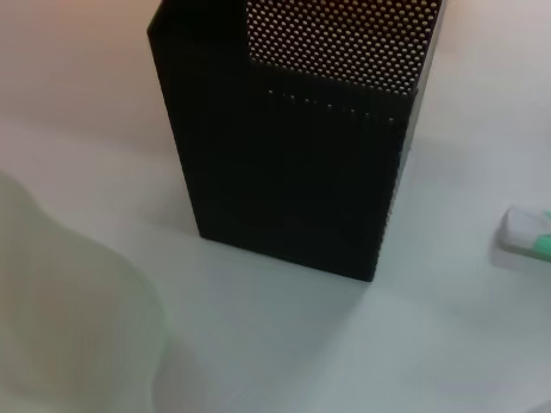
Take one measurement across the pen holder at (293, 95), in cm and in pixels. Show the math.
Real size ~ 7.1 cm
Edges: (160, 83), (409, 142)
Size in pixels = sqrt((409 - 160)**2 + (142 - 83)**2) = 256 px
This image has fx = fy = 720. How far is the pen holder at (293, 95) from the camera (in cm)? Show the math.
Depth = focal length * real size / size in pixels = 720 * 7.1 / 256 = 20.0 cm
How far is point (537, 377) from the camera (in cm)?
25.6
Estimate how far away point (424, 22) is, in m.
0.203
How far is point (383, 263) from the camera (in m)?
0.277
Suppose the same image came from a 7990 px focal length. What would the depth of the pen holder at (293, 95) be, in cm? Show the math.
Depth = focal length * real size / size in pixels = 7990 * 7.1 / 256 = 221.6 cm
